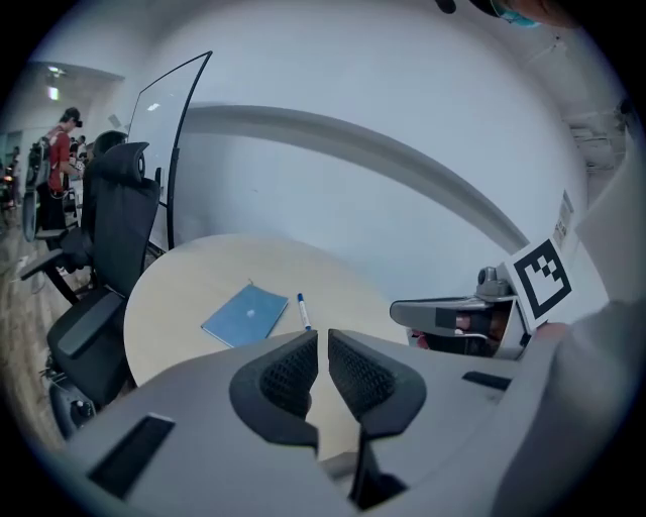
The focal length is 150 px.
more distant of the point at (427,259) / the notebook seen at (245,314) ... The point at (427,259)
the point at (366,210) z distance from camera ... 0.936 meters
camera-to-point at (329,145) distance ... 0.823 meters
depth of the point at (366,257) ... 1.047 meters
